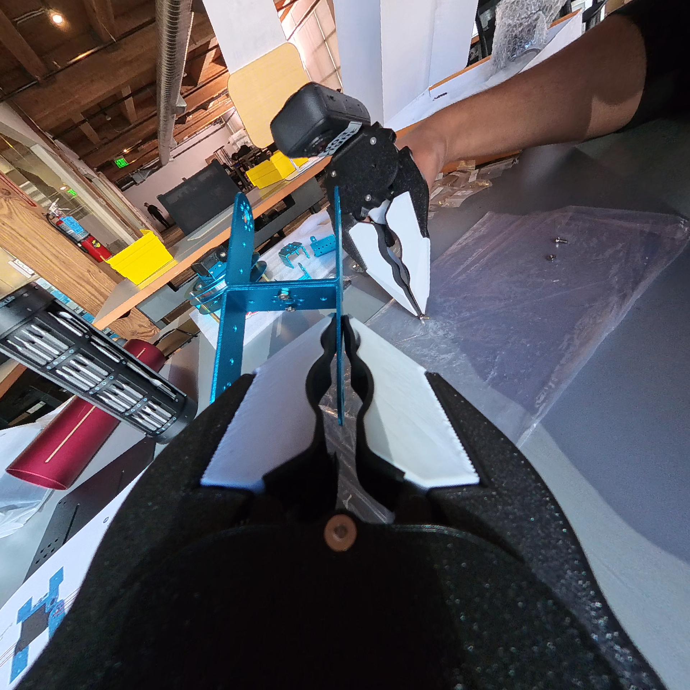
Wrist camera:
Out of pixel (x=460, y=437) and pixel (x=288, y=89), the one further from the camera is pixel (x=288, y=89).
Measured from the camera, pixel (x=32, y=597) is 0.23m away.
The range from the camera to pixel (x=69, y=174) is 4.58m.
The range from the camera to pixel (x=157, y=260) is 1.23m.
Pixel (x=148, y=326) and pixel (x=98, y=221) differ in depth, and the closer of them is pixel (x=148, y=326).
